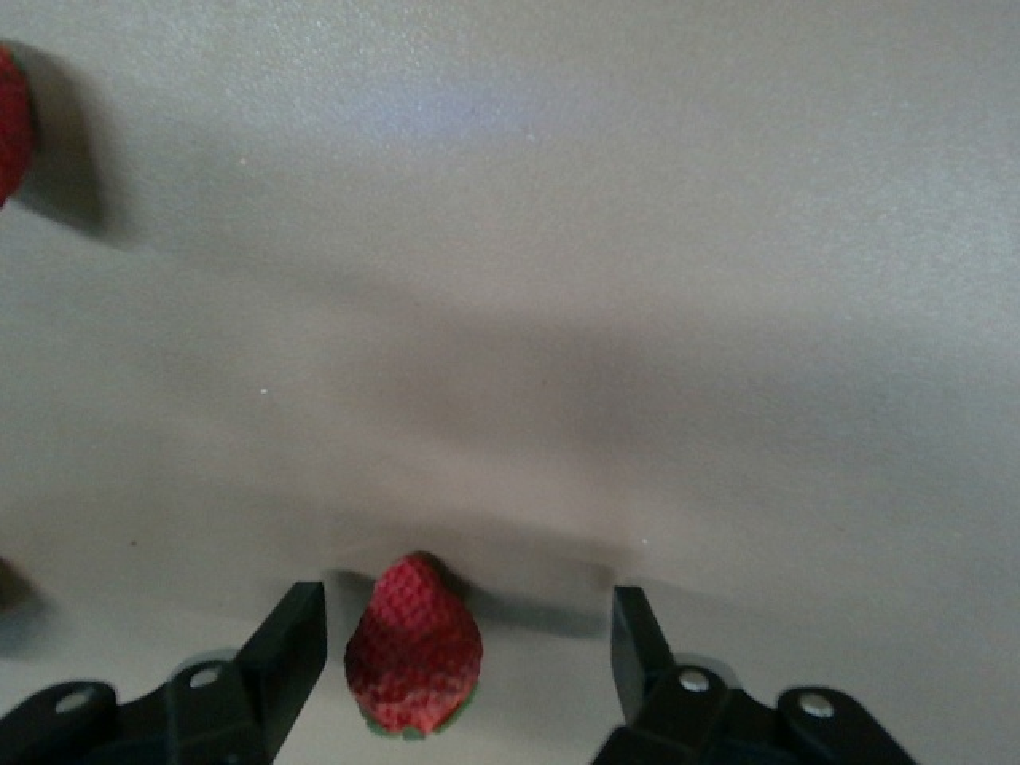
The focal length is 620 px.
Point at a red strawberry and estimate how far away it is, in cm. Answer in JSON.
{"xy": [411, 660], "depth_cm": 13.8}
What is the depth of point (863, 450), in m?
0.145
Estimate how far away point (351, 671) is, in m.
0.142
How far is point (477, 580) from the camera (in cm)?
15.8
